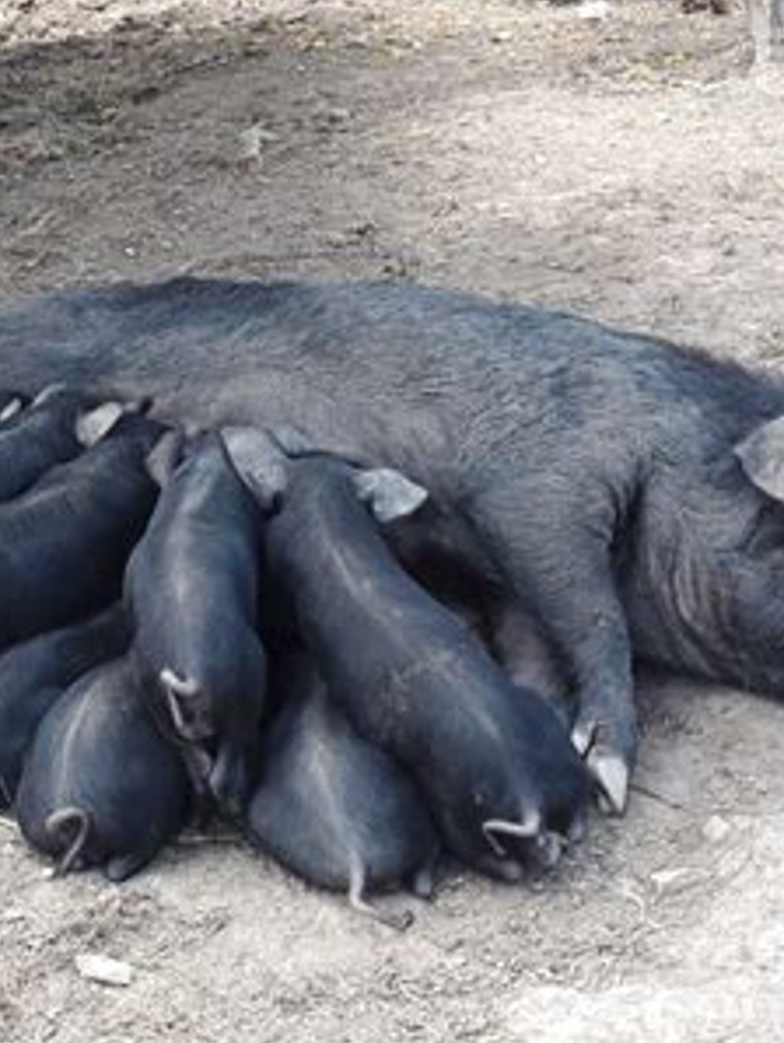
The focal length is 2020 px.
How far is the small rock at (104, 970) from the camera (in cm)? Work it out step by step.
Edge pixels: (74, 960), (134, 980)
Actual size ≈ 8.4 cm
Apparent size = √((134 - 74)² + (980 - 960)²) = 63 px
Depth = focal length · actual size / apparent size = 2020 · 8.4 / 63 = 269.3 cm
